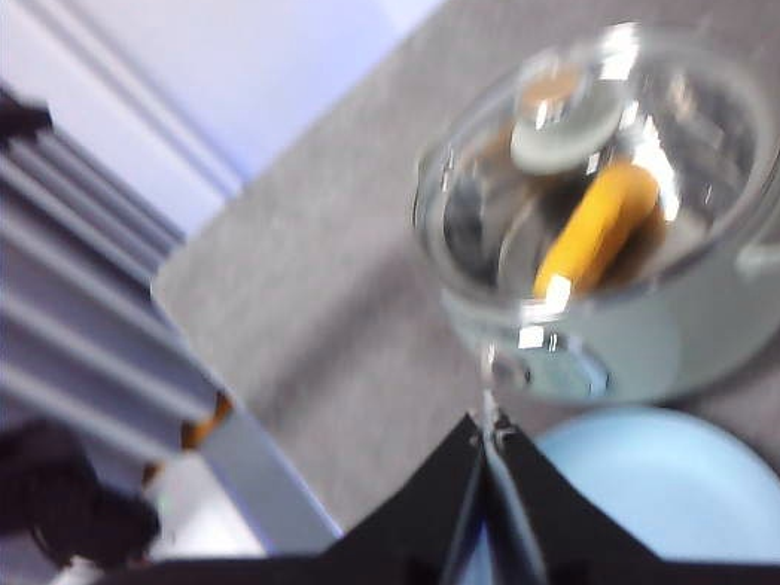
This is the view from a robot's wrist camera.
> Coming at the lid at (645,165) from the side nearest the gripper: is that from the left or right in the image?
left
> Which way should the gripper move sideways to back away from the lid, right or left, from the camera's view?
left
